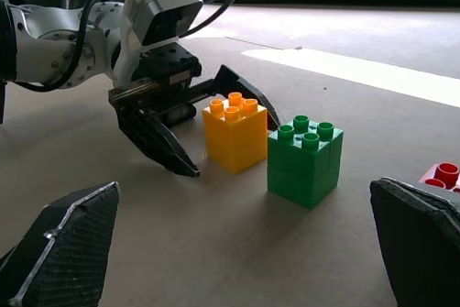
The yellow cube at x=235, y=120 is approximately 4 cm in width.
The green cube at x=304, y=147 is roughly 5 cm across.
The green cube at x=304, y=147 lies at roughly 20 cm from the camera.
